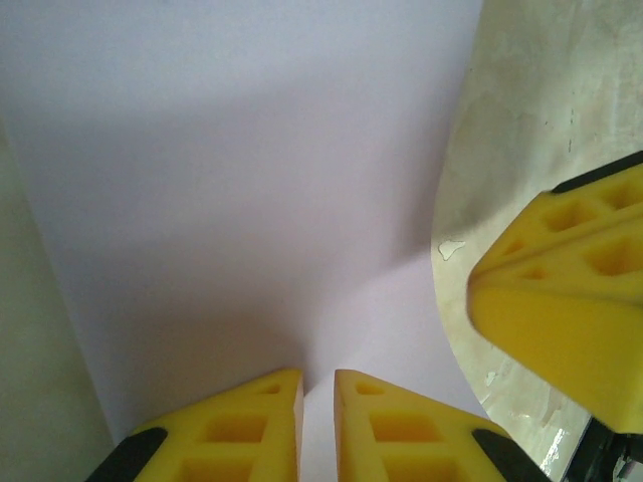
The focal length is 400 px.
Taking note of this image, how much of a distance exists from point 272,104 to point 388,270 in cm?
5.7

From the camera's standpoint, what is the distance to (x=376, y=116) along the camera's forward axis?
4.02 inches

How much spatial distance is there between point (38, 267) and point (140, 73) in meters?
0.04

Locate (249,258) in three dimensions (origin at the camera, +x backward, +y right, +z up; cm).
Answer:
(-8.3, -1.4, -0.3)

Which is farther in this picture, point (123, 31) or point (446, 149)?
point (446, 149)

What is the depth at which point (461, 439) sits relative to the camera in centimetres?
6.1

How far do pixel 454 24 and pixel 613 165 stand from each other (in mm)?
61

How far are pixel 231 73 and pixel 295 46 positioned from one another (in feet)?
0.06

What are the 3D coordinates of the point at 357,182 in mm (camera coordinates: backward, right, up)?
(-100, 11, 16)

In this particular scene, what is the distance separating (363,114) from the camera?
99 millimetres

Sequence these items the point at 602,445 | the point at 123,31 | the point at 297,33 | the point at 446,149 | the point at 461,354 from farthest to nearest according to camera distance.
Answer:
the point at 602,445 → the point at 461,354 → the point at 446,149 → the point at 297,33 → the point at 123,31

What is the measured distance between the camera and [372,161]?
0.10 m

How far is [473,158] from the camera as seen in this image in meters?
0.14

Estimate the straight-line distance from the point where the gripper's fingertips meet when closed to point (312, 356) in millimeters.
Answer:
8

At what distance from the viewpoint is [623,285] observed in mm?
70

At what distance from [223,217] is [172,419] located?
37 mm

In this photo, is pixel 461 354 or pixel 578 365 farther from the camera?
pixel 461 354

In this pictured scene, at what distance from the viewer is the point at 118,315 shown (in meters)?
0.07

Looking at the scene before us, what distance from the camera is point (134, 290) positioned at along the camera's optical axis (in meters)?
0.07

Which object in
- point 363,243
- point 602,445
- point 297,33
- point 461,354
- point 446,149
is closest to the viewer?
point 297,33

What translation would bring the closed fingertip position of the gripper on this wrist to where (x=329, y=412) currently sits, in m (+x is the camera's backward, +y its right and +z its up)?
(-0.011, 0.003, -0.010)

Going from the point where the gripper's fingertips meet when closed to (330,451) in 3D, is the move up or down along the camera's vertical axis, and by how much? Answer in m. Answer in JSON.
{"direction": "down", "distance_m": 0.022}

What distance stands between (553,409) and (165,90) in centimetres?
26.5

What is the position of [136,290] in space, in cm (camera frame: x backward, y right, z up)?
(-6.9, -3.1, -0.8)

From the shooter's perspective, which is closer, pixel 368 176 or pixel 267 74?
pixel 267 74

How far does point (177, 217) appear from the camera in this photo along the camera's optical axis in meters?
0.07

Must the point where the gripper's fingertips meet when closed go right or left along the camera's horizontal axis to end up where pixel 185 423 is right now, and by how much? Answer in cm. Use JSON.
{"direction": "left", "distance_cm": 2.3}
